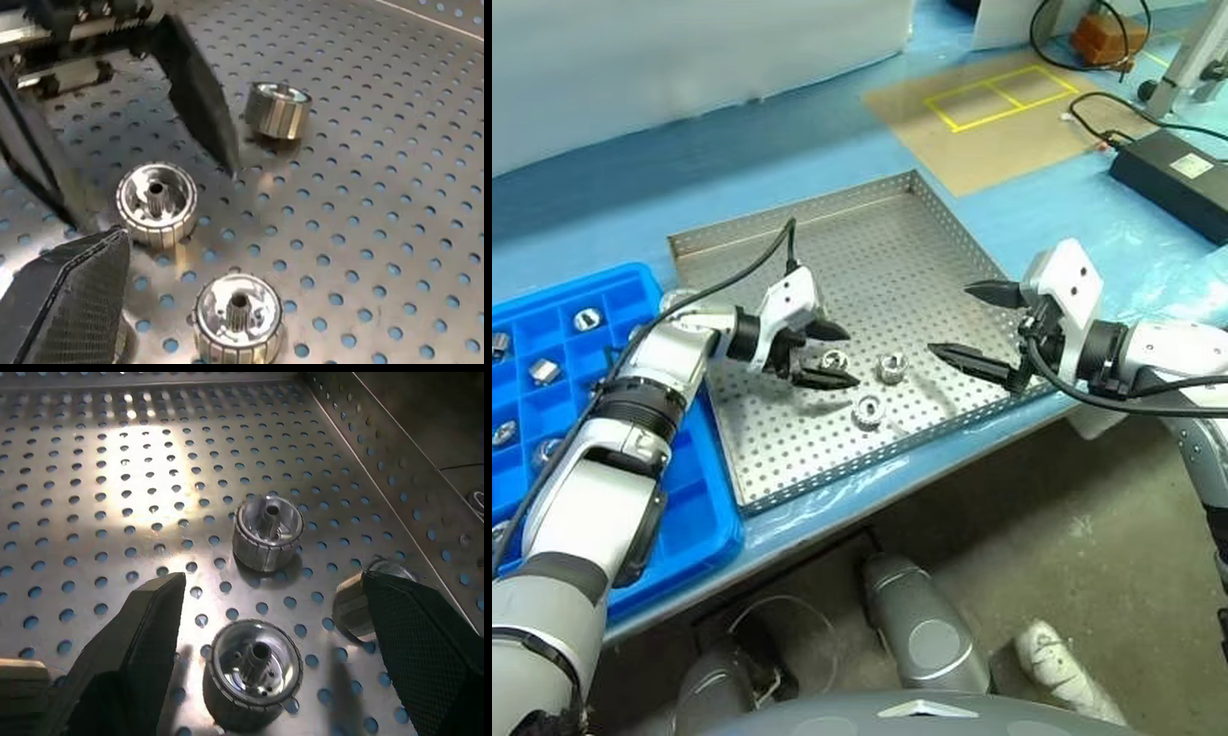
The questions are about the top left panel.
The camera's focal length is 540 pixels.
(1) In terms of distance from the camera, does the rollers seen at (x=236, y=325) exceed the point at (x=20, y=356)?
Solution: yep
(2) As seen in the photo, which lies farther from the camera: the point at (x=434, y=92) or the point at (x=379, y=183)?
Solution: point at (x=434, y=92)
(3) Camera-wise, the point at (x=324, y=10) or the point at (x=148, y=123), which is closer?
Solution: point at (x=148, y=123)
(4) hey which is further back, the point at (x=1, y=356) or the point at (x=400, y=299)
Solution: point at (x=400, y=299)
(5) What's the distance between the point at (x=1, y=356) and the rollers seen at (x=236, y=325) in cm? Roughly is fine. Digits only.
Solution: 15
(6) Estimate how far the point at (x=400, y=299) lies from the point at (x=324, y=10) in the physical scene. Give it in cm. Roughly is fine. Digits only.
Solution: 25
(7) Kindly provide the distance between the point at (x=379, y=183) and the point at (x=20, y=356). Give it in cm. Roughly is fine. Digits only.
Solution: 25
